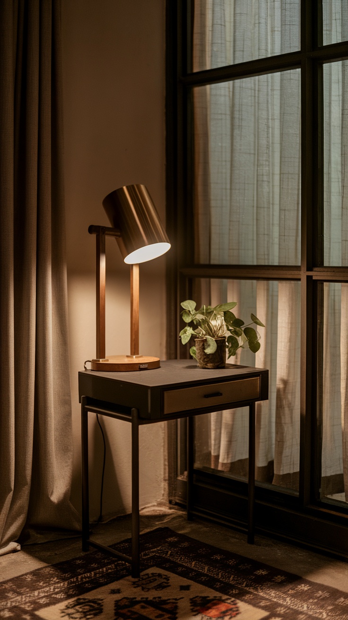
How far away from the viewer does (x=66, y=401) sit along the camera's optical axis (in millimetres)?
2627

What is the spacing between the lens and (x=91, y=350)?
2822 millimetres

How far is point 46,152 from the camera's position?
2521 millimetres

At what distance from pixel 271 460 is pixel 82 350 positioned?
36.8 inches

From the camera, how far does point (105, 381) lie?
233 cm

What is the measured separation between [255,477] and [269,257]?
3.15ft

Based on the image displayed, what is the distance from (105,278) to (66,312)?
0.88 ft

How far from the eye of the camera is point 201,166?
118 inches

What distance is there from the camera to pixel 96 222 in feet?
9.19

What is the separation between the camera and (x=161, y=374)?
2391mm

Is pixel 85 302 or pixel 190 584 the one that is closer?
pixel 190 584

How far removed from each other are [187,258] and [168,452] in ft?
3.04

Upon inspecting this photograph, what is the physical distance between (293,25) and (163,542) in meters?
2.15

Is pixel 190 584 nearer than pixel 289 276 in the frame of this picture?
Yes

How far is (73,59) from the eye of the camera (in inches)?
107

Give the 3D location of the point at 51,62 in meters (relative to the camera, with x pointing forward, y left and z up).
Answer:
(2.54, 0.48, 0.97)

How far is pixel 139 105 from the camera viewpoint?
116 inches

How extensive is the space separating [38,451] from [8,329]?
1.73 feet

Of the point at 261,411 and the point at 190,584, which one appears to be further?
the point at 261,411

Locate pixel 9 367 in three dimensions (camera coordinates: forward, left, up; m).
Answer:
(2.42, 0.62, -0.21)

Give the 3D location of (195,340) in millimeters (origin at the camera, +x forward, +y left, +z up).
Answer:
(2568, -87, -123)
